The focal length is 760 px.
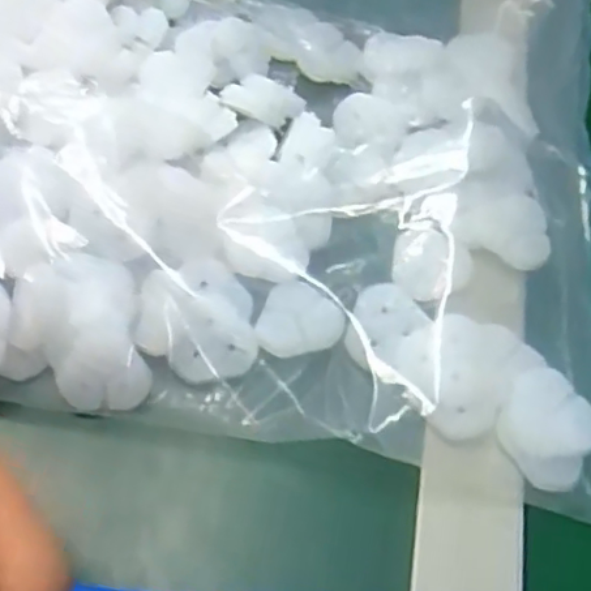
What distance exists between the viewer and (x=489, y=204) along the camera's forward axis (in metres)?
0.369

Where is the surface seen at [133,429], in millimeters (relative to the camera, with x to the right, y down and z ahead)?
(-67, 55, 310)

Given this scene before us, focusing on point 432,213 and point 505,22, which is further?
point 505,22

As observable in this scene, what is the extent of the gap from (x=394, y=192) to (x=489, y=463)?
0.114 metres

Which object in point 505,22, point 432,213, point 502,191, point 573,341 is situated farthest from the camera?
point 505,22

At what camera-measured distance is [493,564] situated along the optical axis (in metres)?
0.300

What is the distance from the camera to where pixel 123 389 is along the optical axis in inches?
12.09

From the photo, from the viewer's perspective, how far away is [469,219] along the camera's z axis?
1.200 feet

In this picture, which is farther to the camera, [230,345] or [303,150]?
[303,150]

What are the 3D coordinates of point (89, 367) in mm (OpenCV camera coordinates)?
(-83, 29, 302)

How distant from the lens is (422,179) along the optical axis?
0.306 m

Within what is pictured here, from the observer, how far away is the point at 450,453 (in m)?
0.313

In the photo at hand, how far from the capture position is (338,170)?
334 millimetres

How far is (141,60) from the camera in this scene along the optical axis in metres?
0.377

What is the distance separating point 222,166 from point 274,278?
0.056 metres

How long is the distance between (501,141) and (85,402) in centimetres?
23.4

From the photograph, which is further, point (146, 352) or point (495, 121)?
point (495, 121)

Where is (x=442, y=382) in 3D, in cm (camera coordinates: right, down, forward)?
(5.7, 3.4, 30.5)

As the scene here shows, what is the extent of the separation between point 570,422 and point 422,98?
0.570 ft

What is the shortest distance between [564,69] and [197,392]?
9.41 inches

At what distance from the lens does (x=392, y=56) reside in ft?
1.330

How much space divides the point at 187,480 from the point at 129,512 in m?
0.026

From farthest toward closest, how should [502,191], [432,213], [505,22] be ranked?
[505,22] → [502,191] → [432,213]
